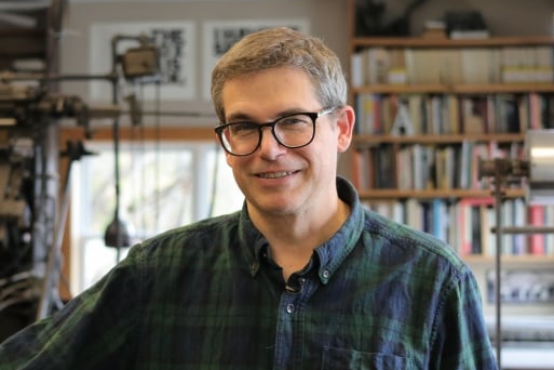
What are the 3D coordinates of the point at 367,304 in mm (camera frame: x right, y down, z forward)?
(115, 152, 1191)

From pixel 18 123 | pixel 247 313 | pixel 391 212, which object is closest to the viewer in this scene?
pixel 247 313

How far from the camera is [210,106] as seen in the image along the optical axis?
242 inches

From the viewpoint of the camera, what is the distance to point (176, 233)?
4.32 ft

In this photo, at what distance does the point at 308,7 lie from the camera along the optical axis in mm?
6244

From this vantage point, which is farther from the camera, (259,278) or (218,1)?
(218,1)

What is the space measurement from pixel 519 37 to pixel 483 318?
503 cm

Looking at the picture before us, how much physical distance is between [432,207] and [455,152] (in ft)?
1.25

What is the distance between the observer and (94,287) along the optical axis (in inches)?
50.3

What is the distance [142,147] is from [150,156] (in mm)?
103

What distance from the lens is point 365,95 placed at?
5.96 metres

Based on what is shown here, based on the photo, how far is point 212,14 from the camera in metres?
6.26

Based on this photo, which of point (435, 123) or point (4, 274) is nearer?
point (4, 274)

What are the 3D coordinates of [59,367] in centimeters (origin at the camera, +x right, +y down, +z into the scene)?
(-28, 24, 120)

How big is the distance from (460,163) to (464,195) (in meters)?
0.22

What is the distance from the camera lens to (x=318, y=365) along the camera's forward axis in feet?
3.80

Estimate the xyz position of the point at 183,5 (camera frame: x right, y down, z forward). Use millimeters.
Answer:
(-631, -1198, 6290)

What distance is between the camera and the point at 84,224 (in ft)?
20.8

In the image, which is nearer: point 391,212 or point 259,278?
point 259,278

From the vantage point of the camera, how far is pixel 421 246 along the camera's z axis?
4.08 ft

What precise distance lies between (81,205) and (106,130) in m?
0.54

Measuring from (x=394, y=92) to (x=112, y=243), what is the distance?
2.58 meters

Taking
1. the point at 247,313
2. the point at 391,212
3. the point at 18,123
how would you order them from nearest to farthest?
the point at 247,313 → the point at 18,123 → the point at 391,212
